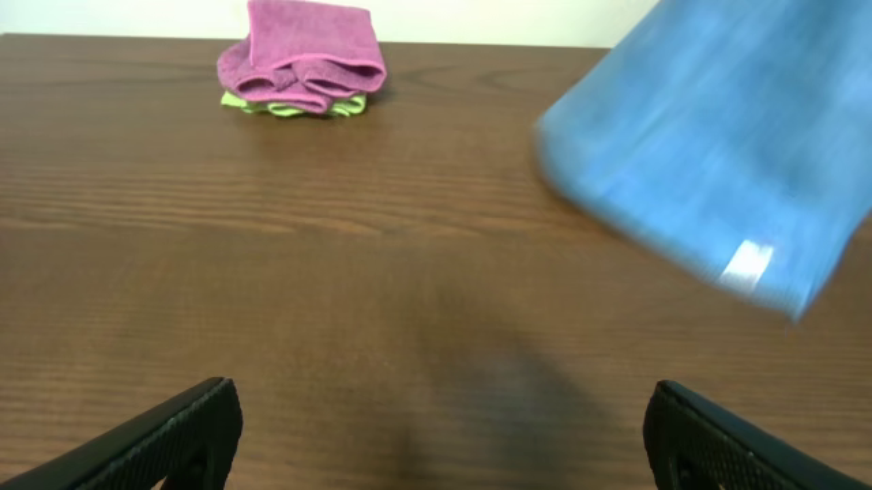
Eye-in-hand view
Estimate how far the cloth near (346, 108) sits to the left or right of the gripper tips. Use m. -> Left by 0.089 meters
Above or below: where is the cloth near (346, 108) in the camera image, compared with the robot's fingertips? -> Above
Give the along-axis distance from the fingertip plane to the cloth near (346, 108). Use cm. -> 36.7 centimeters
